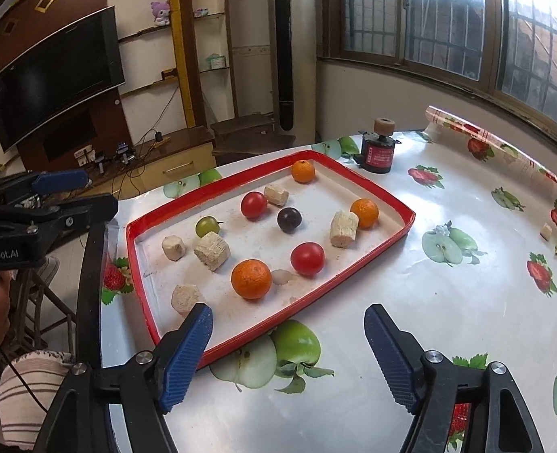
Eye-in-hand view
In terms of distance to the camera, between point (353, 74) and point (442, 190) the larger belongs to point (353, 74).
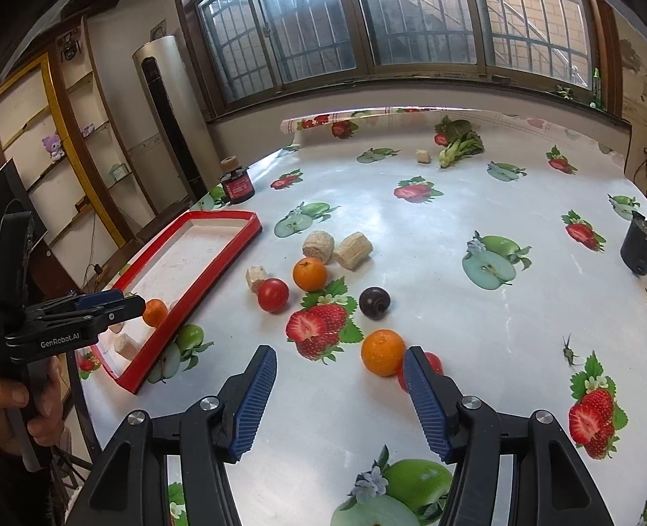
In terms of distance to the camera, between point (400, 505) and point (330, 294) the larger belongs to point (330, 294).
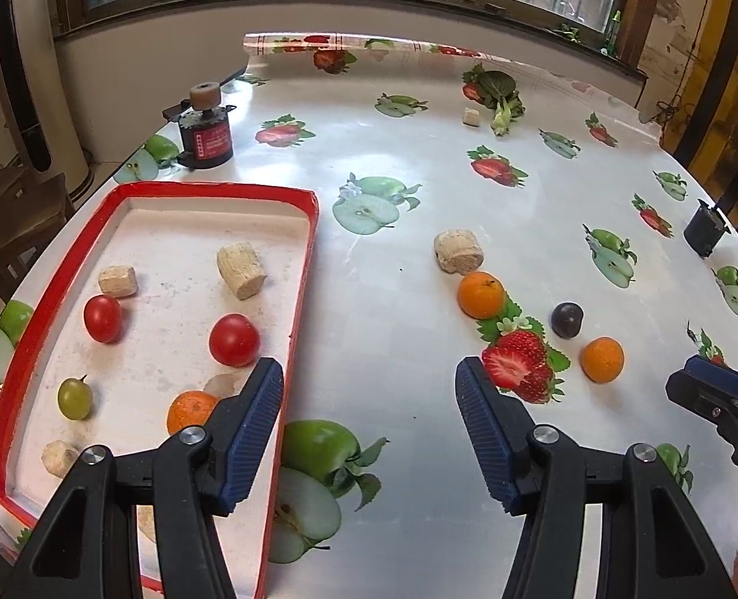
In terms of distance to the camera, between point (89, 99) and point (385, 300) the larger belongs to point (89, 99).
